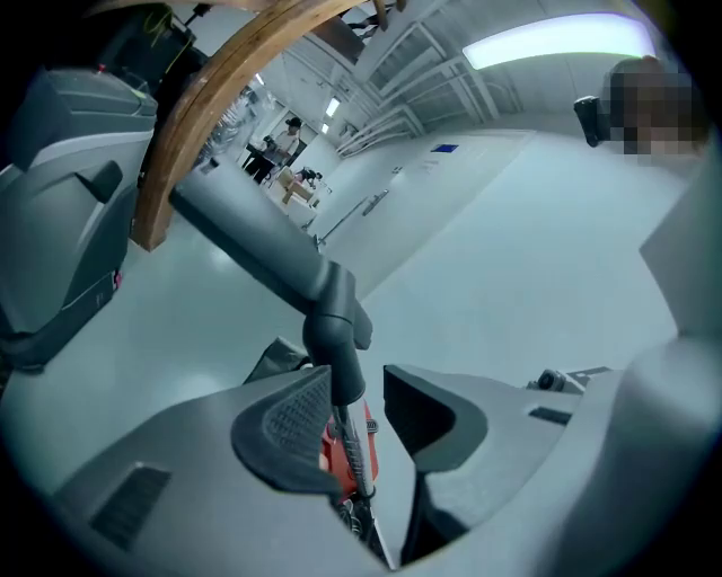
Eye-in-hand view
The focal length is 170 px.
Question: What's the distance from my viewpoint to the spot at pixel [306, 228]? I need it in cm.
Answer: 372.2 cm

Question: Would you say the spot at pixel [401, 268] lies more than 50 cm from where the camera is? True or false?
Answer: true

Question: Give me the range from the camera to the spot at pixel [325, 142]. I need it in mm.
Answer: 4987 mm

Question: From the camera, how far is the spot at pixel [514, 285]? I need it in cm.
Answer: 51.2 cm

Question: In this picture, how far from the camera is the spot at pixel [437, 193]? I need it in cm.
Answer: 104.7 cm

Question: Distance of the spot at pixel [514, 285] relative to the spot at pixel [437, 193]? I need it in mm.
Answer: 840 mm

